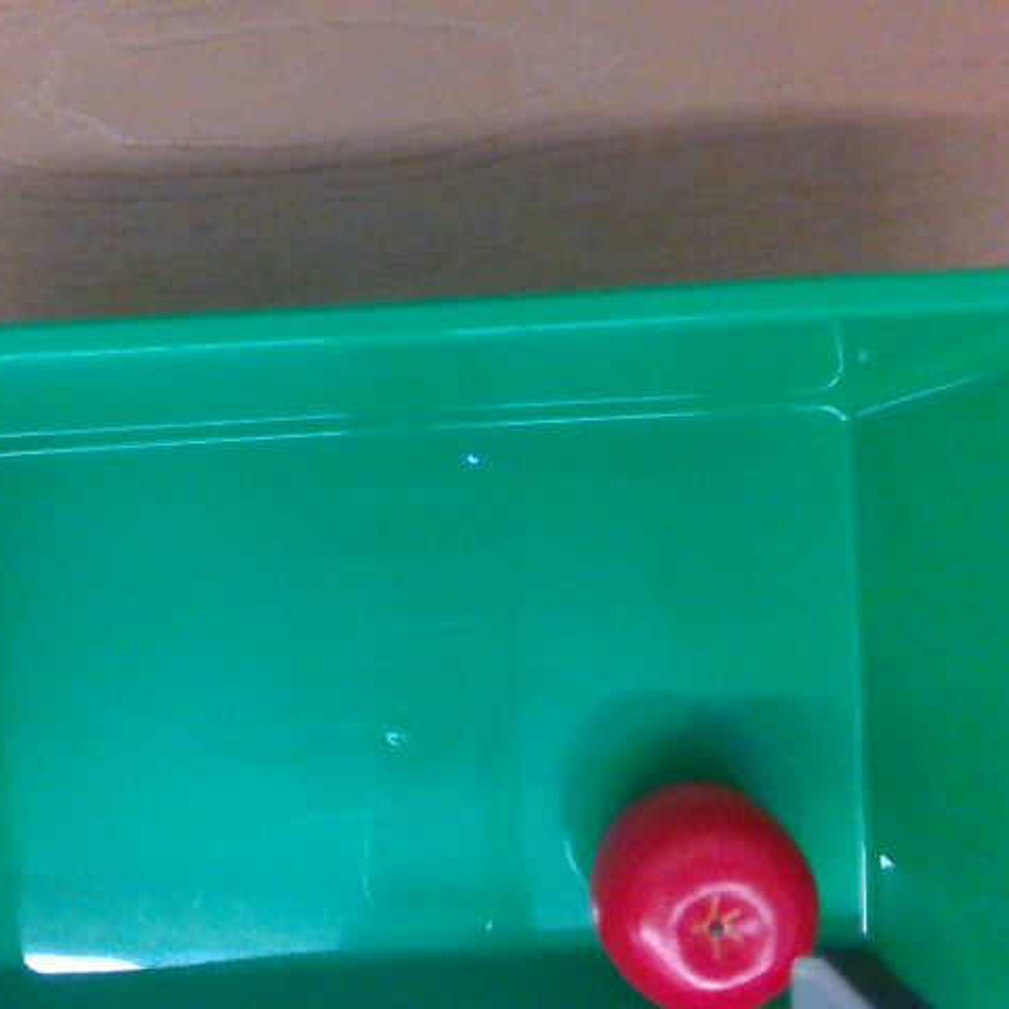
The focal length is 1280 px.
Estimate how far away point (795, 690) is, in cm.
47.8
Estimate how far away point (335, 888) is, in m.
0.487
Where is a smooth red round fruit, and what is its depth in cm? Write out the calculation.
Pixel: (703, 883)
Edge pixels: (593, 895), (818, 895)
Size in pixels = 818 - 593 = 225 px
Real size ~ 7.2 cm
Depth = focal length * real size / size in pixels = 1280 * 7.2 / 225 = 41.0 cm
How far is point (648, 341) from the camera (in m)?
0.359
